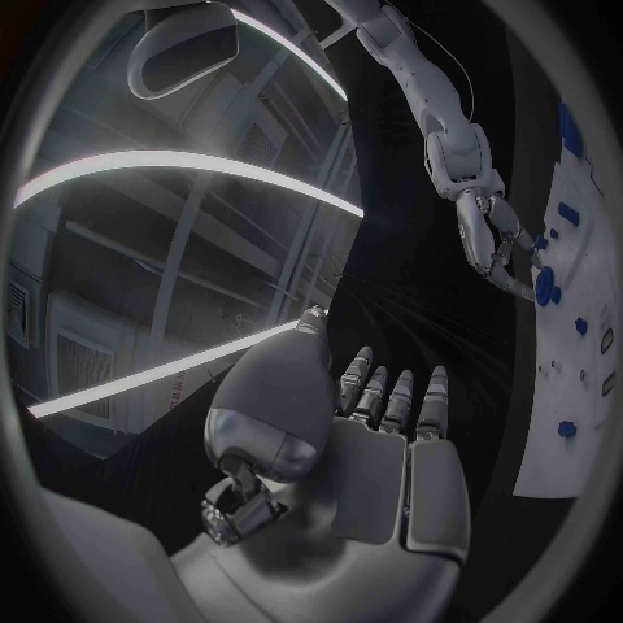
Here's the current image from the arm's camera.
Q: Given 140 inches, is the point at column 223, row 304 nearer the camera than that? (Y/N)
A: Y
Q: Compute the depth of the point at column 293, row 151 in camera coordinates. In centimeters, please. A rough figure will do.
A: It's roughly 245 centimeters from the lens.
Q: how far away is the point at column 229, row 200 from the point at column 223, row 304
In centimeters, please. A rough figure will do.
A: Just about 113 centimeters.
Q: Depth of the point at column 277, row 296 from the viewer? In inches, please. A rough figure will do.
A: About 106 inches.
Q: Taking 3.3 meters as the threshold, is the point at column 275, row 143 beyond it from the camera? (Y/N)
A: N
